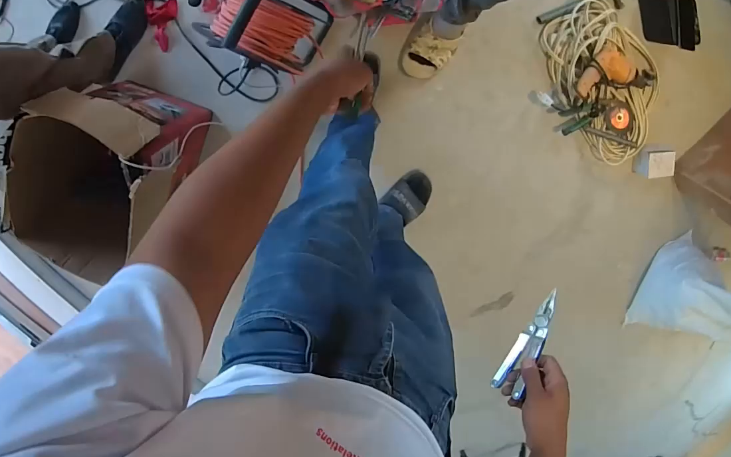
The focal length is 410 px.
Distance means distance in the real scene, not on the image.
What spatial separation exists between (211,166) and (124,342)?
157mm

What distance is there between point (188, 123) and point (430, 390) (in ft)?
2.739

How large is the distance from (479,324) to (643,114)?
97.1 centimetres

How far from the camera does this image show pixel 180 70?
3.411ft

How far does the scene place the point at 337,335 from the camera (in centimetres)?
47.8

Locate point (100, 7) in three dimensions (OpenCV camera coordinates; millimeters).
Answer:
(-794, -684, 915)

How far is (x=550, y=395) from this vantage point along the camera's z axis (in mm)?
423

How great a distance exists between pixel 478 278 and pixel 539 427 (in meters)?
1.020

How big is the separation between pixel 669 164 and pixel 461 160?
746 mm

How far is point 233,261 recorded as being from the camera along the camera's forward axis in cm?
32.7

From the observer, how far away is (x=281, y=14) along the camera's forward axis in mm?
747

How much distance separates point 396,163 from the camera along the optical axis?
1.191m

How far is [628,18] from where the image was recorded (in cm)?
96.6

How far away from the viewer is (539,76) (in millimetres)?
1059

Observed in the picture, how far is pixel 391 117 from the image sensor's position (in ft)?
3.650

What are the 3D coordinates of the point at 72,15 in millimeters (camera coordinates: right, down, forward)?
(-897, -674, 898)

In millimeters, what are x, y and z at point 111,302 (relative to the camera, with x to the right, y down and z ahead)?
(-149, 43, 205)
